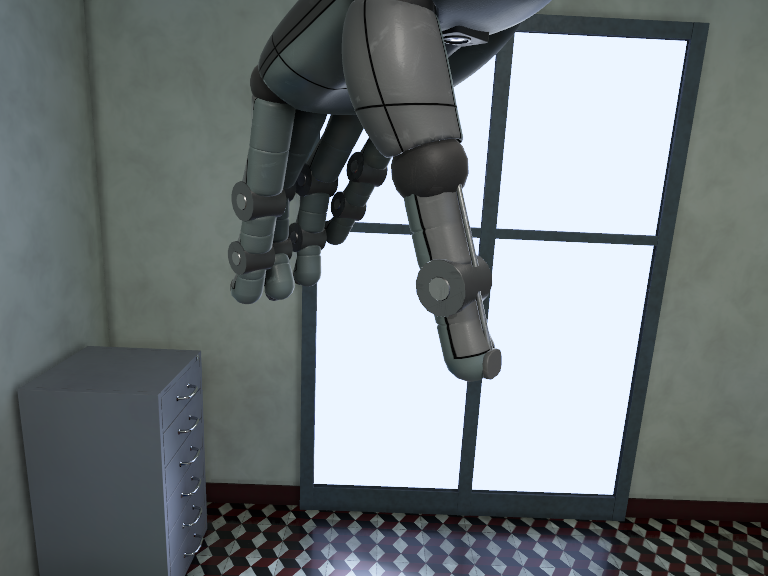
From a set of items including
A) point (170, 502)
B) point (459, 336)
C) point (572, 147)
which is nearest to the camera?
point (459, 336)

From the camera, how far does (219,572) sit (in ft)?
6.736

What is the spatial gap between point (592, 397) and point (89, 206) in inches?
89.24

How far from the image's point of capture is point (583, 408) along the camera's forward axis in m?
2.367

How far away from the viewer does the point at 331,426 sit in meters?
2.380

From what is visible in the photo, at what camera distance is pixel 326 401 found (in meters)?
2.352

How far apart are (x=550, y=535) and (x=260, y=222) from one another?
251.9 cm

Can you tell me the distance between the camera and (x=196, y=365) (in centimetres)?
205.6

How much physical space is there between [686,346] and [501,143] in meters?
1.221

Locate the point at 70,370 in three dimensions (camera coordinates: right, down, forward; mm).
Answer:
(-1103, 290, 1854)

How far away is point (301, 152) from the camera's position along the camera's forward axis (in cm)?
25.9

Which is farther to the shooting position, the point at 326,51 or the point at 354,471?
the point at 354,471

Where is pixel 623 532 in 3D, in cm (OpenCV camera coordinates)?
(108.7, 111.0, 239.3)

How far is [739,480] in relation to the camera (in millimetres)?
2469

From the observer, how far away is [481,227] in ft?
7.088

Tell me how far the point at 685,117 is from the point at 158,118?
2.070 meters

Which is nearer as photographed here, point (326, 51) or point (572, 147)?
point (326, 51)

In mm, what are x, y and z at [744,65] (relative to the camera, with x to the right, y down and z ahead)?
(1405, -867, 2054)

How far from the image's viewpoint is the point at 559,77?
204.9 cm

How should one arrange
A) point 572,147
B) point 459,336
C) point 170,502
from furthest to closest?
point 572,147 > point 170,502 > point 459,336

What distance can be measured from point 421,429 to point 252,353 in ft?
2.720

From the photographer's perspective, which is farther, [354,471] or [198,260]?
[354,471]

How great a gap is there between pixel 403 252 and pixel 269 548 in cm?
135.2
